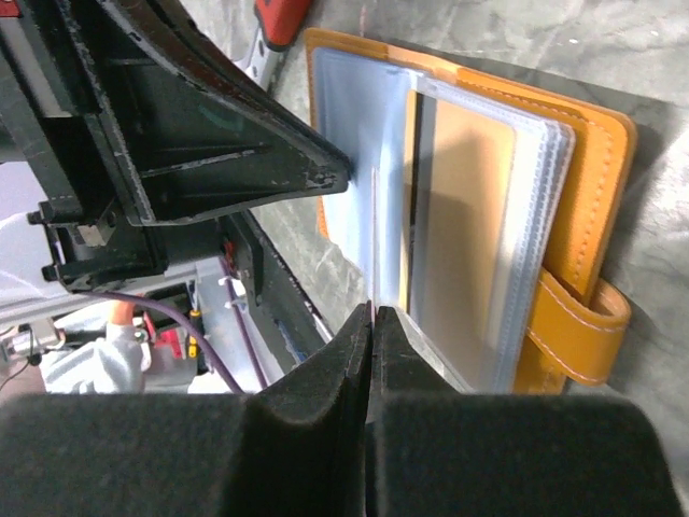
Question: depth from camera for the spot at pixel (30, 242)
Reply in plain English.
Answer: It's 40.0 centimeters away.

Question: Given the spot at pixel (158, 436) and the spot at pixel (477, 80), return the one closer to the camera. Reply in plain English.
Answer: The closer one is the spot at pixel (158, 436).

Question: Compare the depth of the spot at pixel (97, 107) and the spot at pixel (23, 386). Which is farther? Reply in plain English.
Answer: That would be the spot at pixel (23, 386).

Question: Tell me the distance between the camera and the spot at pixel (524, 347). Reply in plain English.
Answer: 12.7 centimeters, roughly.

Question: Estimate the camera's range to the spot at pixel (637, 292). Reply in plain English.
Answer: The depth is 10.4 centimeters.

